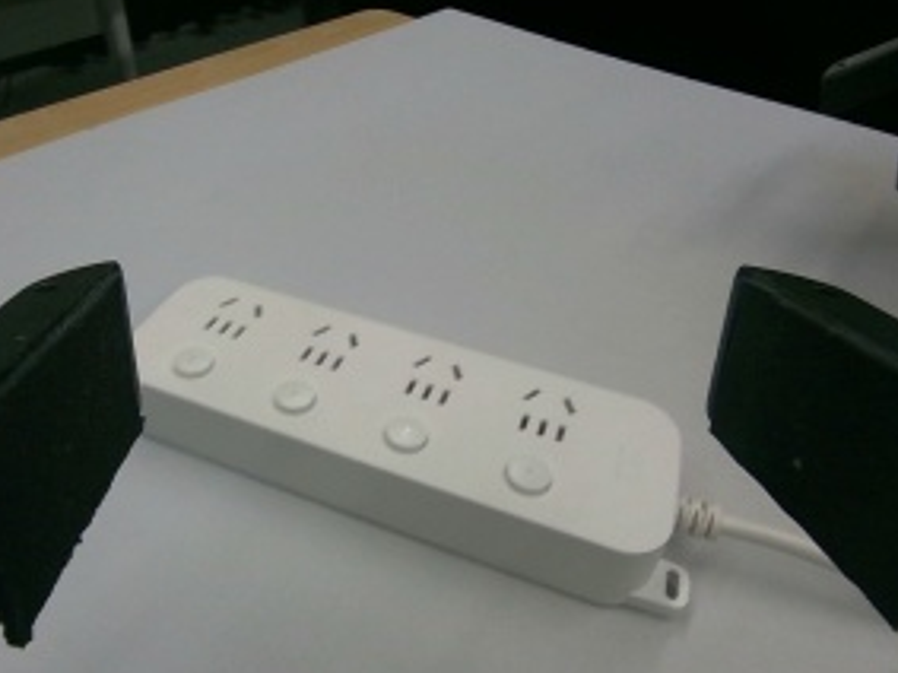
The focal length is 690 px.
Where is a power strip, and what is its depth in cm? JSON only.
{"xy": [502, 461], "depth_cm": 22.8}
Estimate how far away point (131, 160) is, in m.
0.437
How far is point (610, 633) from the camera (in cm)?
21.6
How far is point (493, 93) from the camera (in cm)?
53.9
